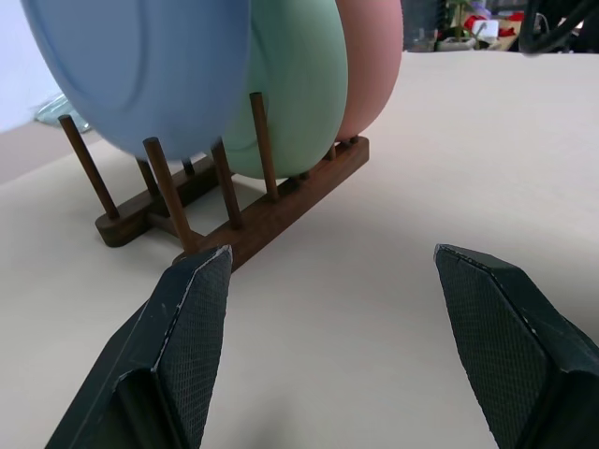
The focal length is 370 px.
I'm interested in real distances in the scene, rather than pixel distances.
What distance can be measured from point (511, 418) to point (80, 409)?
0.075m

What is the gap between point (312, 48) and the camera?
0.206 m

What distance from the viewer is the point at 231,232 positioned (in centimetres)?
25.0

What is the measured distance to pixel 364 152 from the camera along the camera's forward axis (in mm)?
346

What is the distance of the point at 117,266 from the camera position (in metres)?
0.260

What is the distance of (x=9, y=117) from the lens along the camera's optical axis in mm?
547

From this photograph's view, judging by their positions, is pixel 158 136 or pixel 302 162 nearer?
pixel 158 136

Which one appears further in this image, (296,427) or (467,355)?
(296,427)

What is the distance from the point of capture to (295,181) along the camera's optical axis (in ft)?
0.964

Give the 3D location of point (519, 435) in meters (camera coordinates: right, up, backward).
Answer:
(0.040, -0.038, -0.066)

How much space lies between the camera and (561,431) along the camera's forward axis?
60 millimetres

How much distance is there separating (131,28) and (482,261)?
7.15 inches

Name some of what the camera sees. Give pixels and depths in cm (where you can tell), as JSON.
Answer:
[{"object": "green plate", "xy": [295, 84], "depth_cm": 22.1}, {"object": "wooden dish rack", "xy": [281, 205], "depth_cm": 27.1}, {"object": "pink plate", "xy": [373, 55]}]

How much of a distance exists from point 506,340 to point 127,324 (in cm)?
7.0

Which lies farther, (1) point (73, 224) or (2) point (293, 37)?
(1) point (73, 224)

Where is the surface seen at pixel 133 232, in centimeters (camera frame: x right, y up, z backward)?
(-12.7, -0.5, -28.1)

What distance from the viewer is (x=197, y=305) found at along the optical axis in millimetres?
75
